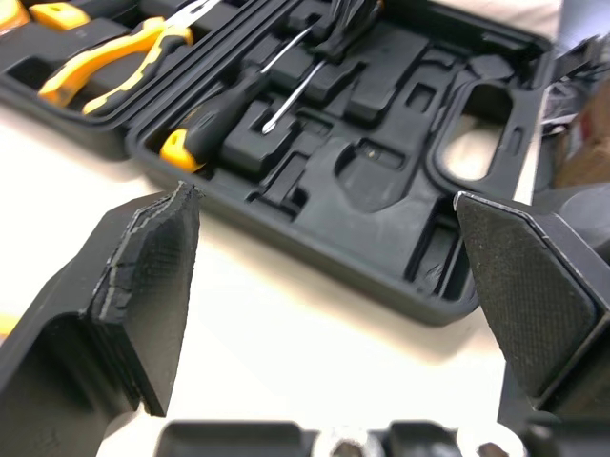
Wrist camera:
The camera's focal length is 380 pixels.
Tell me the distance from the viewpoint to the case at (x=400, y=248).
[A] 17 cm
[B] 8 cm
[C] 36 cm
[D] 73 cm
[A]
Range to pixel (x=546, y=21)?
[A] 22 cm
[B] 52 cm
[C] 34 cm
[C]
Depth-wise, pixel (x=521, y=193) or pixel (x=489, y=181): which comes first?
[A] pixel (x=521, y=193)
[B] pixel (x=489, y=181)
[B]
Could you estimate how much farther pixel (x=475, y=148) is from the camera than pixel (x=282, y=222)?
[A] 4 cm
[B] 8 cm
[B]
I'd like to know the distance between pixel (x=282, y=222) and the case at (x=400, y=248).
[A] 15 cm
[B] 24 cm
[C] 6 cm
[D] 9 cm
[C]
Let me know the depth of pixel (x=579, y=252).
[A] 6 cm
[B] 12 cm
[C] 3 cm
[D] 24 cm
[A]
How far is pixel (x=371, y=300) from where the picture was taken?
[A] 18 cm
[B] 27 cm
[A]
